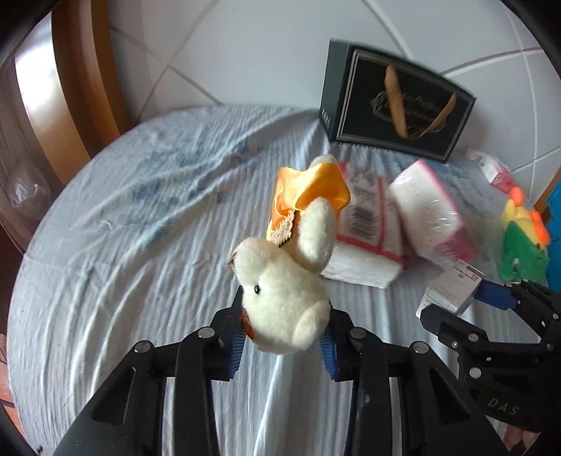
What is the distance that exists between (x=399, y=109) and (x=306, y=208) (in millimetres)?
287

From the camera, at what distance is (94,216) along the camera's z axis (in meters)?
0.226

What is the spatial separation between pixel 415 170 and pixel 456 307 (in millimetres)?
125

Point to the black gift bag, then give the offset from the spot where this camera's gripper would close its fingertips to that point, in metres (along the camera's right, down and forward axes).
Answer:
[396, 105], offset (0.175, -0.230, 0.113)

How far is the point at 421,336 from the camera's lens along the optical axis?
0.526ft

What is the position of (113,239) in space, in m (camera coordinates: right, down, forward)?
(-0.204, 0.004, 0.207)

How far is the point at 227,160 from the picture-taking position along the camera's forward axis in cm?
28.4

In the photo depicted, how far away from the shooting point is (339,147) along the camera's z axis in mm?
324

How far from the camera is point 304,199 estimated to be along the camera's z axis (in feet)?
0.319

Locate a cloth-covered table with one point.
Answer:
[122, 246]

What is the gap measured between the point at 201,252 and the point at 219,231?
3.1 centimetres

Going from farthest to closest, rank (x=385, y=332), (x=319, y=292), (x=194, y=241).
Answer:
(x=194, y=241)
(x=385, y=332)
(x=319, y=292)

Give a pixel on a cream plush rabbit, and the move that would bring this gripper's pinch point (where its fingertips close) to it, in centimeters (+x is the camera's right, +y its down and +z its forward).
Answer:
(280,298), offset (0.1, -1.0, -4.7)

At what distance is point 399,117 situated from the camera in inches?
10.08

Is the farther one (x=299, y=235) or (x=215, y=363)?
(x=299, y=235)

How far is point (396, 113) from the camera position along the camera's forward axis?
25.4 centimetres

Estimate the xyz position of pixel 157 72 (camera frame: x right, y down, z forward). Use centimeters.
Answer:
(-29.8, -40.2, 34.6)

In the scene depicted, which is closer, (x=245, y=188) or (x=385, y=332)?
(x=385, y=332)

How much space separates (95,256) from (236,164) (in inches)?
8.96

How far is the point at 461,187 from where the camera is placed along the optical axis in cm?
30.4

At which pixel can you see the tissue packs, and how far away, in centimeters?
(368,228), 15.6 centimeters
